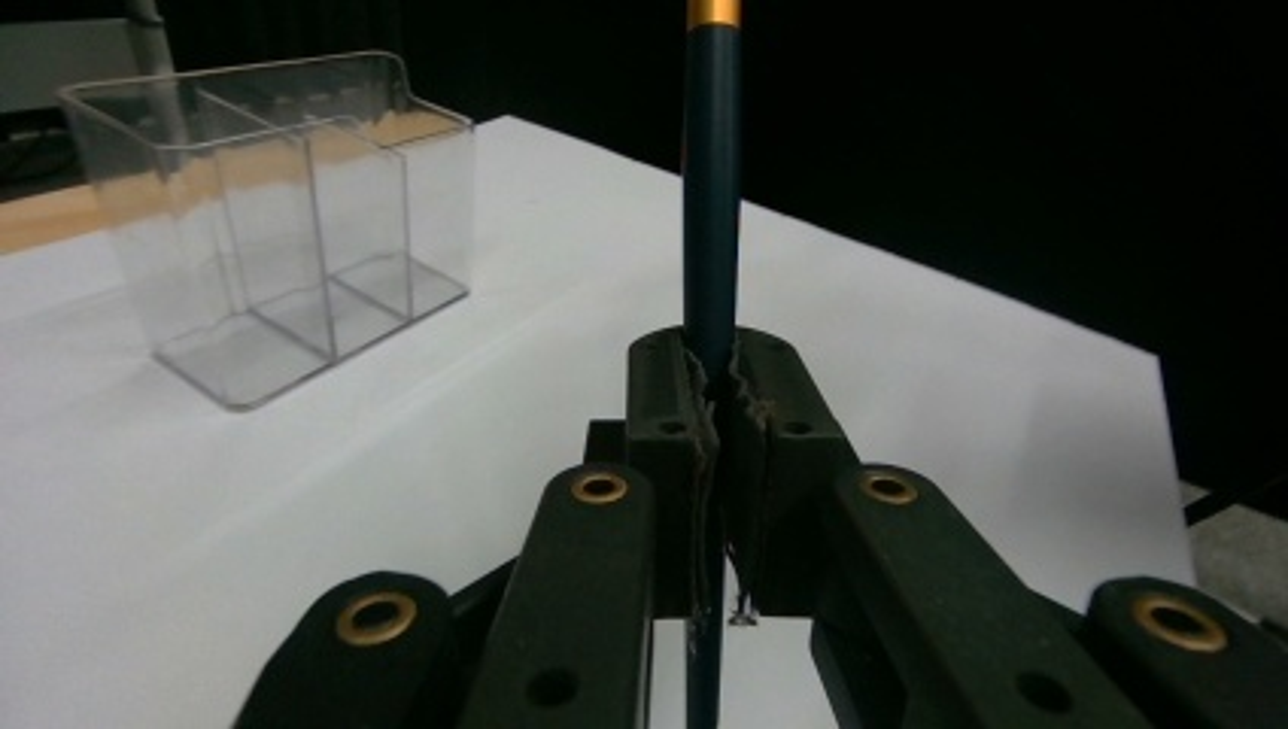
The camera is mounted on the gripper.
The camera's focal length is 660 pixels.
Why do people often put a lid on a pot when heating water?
A lid keeps the heat in, so the water boils sooner.

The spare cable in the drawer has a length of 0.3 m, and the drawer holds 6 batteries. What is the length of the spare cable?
The spare cable is 0.3 m long.

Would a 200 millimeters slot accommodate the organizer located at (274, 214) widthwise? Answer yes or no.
Yes

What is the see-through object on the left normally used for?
It is normally used for keeping small items sorted and stored.

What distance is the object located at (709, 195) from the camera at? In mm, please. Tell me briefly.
79 millimeters from the camera.

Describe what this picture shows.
A black gripper holds a thin, dark blue stick with a gold band upright over a white surface, with an empty clear divided container on the left and a dark background.

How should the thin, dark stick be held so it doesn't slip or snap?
Grip it firmly but gently.

